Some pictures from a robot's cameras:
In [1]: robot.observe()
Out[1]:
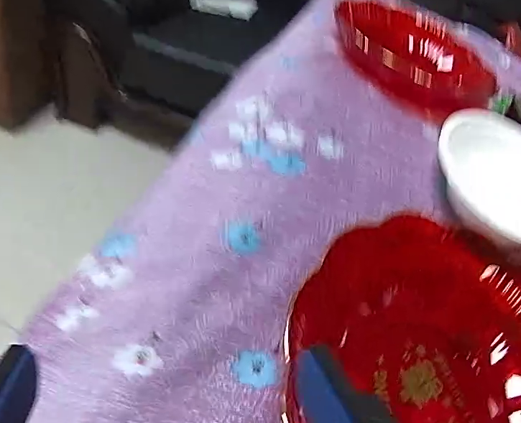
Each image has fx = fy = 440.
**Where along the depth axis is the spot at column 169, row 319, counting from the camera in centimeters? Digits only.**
20.1

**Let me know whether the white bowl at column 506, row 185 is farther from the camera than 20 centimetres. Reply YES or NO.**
YES

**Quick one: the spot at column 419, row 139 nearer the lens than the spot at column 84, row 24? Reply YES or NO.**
YES

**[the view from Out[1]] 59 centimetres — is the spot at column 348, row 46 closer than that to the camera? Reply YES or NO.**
YES

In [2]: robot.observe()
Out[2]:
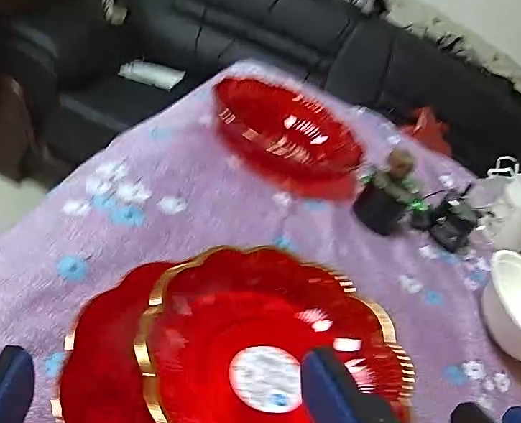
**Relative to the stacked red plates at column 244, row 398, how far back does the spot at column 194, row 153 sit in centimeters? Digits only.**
22.9

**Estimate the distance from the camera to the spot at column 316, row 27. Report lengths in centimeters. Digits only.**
141.8

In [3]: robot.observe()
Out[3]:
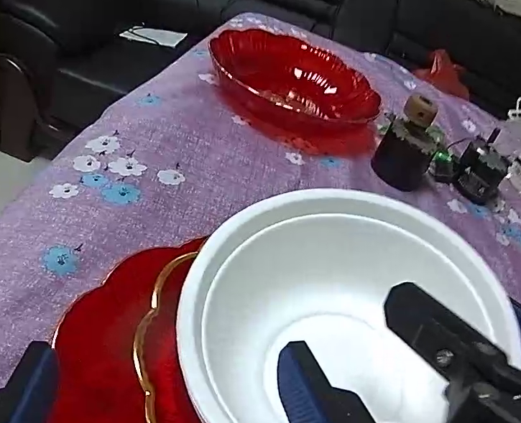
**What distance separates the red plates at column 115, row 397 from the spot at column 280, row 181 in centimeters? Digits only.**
23.2

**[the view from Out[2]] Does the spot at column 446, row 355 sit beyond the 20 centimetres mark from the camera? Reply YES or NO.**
YES

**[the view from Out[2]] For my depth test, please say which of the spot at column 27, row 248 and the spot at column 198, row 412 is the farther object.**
spot at column 27, row 248

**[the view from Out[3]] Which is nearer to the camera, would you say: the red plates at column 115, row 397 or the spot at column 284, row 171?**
red plates at column 115, row 397

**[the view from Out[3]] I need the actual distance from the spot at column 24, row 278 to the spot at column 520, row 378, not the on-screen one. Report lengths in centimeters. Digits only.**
24.7

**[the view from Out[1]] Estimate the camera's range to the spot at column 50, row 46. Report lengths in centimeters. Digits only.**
117.3

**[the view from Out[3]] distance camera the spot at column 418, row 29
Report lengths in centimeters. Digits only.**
133.9

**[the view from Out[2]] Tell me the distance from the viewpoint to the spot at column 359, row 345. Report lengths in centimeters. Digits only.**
26.0

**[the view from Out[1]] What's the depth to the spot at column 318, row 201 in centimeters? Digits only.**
28.0

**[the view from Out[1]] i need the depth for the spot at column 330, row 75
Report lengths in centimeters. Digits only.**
39.4

